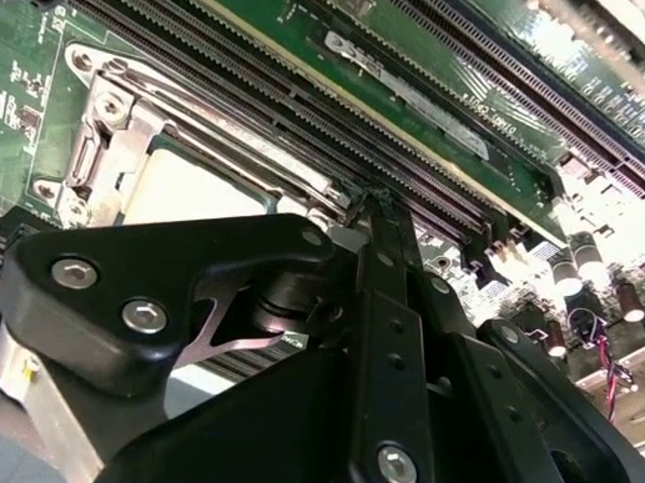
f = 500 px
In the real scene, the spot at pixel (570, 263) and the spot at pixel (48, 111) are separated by 174 mm, point to point.
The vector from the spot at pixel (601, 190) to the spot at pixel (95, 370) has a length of 138 mm.
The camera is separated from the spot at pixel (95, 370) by 71 mm.
